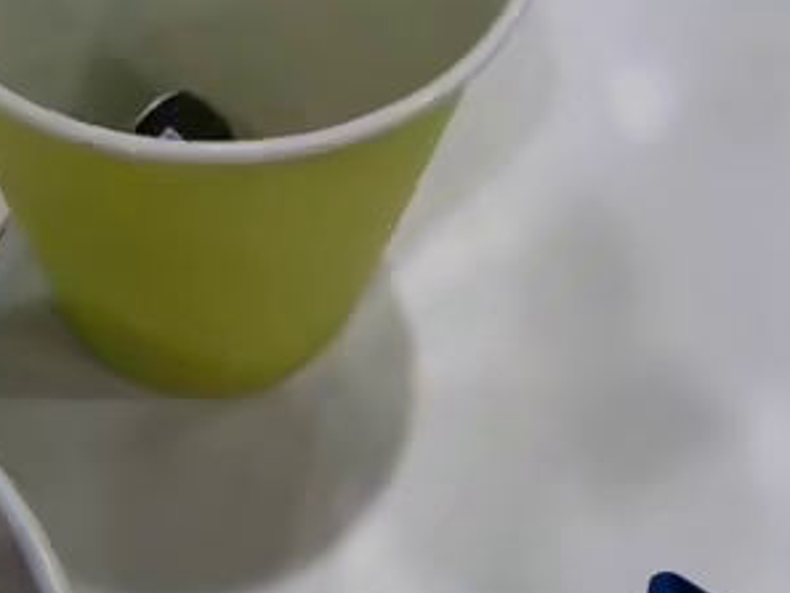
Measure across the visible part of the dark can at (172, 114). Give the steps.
True size ≈ 4.4 cm
Endpoints: (141, 111), (228, 120)
Size in pixels = √((228 − 141)² + (120 − 111)²) = 87 px
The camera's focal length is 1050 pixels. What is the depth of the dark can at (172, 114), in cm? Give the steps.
Depth = focal length × true size / size in pixels = 1050 × 4.4 / 87 = 53.1 cm
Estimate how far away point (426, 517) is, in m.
0.469
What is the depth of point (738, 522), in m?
0.474
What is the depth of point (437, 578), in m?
0.457
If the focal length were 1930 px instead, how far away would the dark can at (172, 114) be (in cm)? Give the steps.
Depth = focal length × true size / size in pixels = 1930 × 4.4 / 87 = 97.6 cm
